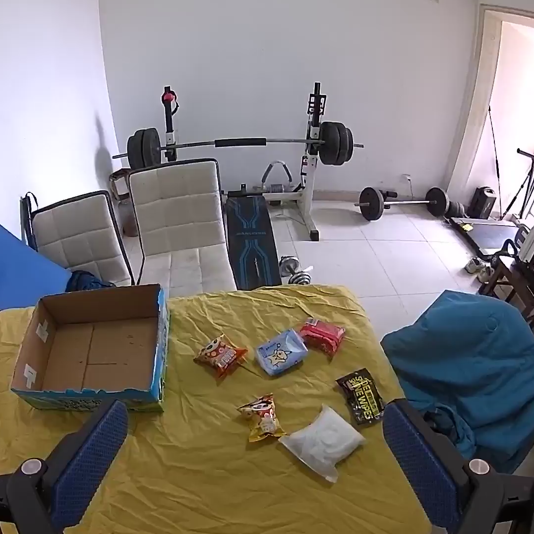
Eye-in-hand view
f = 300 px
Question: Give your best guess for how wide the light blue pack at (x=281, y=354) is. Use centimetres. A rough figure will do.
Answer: ~10 cm.

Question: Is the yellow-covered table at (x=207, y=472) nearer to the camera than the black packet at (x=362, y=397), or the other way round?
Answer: The yellow-covered table.

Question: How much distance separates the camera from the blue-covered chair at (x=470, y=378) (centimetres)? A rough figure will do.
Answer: ~59 cm.

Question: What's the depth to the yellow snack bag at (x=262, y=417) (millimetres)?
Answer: ~515 mm.

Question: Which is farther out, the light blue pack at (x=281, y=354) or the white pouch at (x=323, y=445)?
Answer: The light blue pack.

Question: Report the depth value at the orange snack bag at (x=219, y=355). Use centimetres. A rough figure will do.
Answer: ~60 cm.

